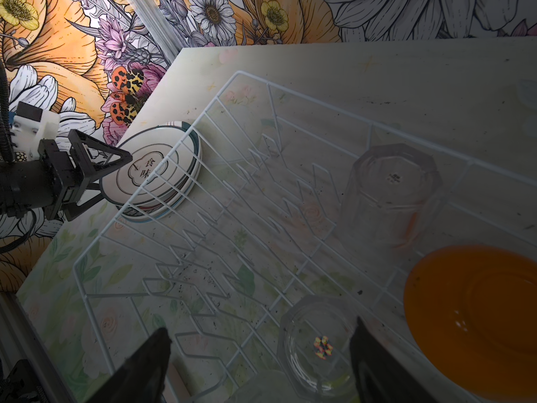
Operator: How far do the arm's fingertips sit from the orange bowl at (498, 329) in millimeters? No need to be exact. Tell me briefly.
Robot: Straight-line range from the fingertips to the orange bowl at (498, 329): 184 millimetres.
